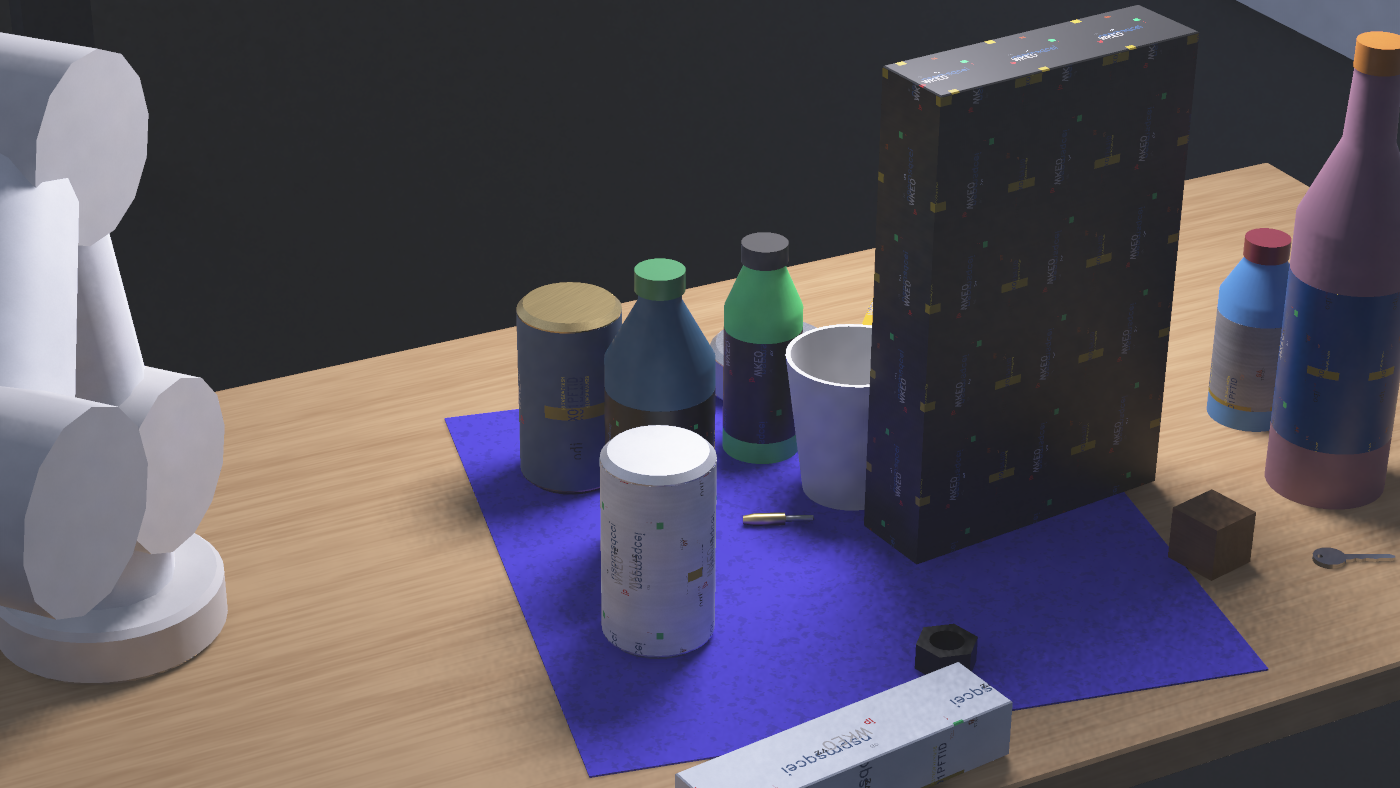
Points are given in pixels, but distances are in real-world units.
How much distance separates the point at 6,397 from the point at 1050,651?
0.632 meters

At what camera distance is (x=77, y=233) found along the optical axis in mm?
1379

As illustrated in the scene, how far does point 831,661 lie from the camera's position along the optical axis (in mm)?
1576

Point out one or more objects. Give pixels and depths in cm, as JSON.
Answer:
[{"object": "cube", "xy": [1211, 534], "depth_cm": 164.4}, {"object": "key", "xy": [1340, 558], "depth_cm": 167.6}]

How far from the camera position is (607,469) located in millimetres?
1532

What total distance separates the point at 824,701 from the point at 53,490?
48.8 centimetres

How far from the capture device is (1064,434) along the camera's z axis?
1.695 metres

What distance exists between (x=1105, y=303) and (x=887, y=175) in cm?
17.4

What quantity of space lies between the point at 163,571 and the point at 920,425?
45.0 cm

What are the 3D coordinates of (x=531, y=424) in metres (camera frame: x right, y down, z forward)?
(-0.106, 0.019, 1.724)

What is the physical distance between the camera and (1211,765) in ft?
9.812

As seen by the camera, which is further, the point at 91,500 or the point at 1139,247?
the point at 1139,247

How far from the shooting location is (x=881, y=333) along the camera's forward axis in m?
1.636

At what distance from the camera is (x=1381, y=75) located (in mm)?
1620

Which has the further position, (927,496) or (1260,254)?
(1260,254)

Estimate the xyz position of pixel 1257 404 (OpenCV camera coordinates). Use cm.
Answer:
(36.9, 0.7, 181.3)

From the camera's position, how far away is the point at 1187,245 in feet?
6.824
